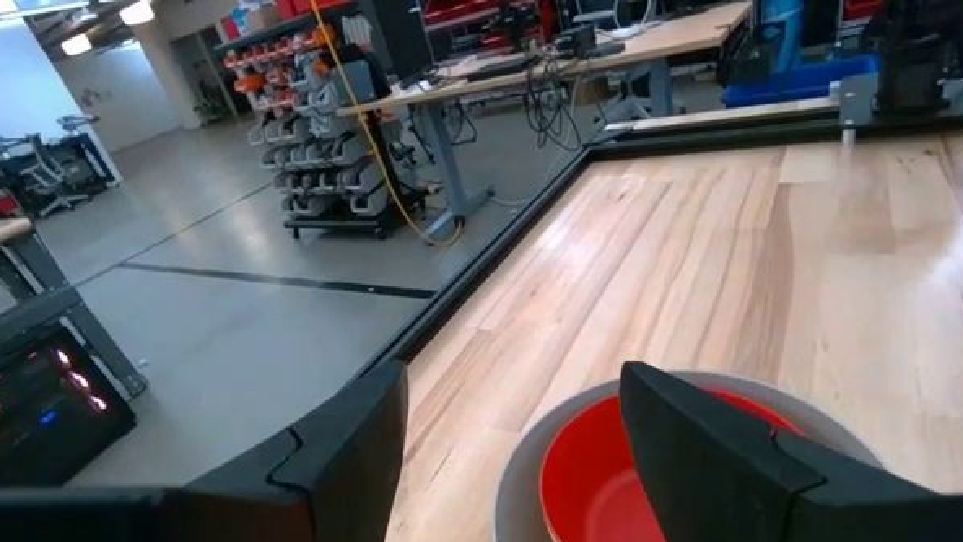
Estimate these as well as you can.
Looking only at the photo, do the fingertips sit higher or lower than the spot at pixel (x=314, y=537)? higher
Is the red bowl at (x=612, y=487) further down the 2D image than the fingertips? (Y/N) Y
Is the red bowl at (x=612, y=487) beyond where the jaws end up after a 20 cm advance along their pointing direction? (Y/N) N
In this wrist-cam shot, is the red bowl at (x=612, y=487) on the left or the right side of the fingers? right
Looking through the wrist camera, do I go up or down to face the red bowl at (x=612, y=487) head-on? down
